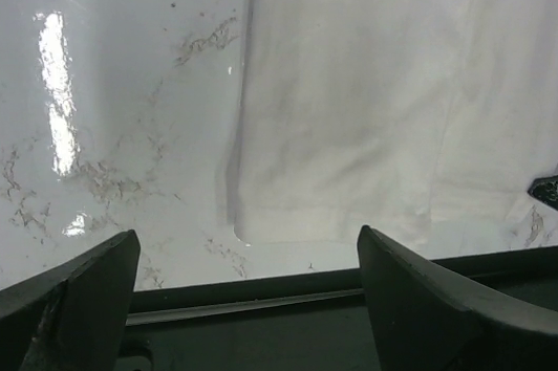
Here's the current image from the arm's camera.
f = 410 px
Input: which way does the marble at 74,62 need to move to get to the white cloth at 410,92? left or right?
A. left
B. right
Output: B. right
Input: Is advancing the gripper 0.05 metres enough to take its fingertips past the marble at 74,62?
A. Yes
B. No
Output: B. No
